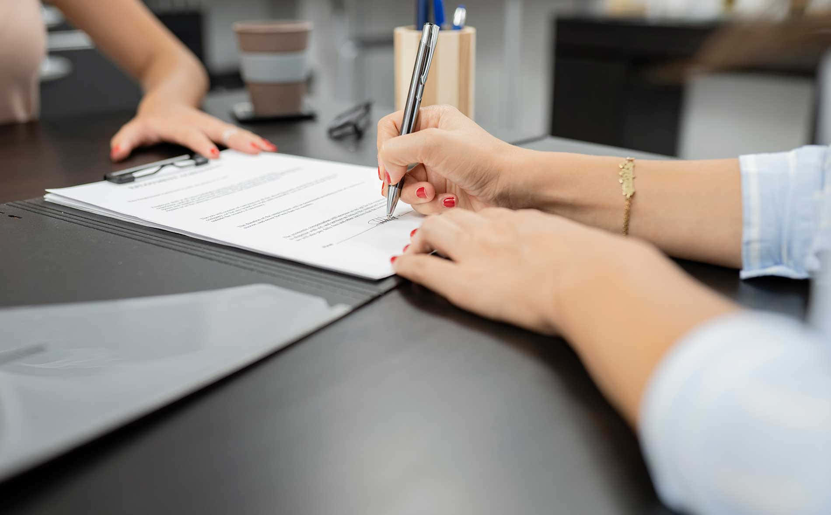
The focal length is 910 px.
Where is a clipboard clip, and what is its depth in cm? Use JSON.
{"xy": [155, 167], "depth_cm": 76.3}
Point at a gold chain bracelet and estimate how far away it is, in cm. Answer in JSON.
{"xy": [627, 188], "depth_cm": 61.2}
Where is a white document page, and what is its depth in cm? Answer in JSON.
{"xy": [263, 210], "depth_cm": 65.4}
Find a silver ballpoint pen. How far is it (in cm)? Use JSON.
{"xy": [415, 99], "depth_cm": 65.1}
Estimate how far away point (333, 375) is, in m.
0.473
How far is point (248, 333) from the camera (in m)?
0.496
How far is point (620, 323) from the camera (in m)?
0.456
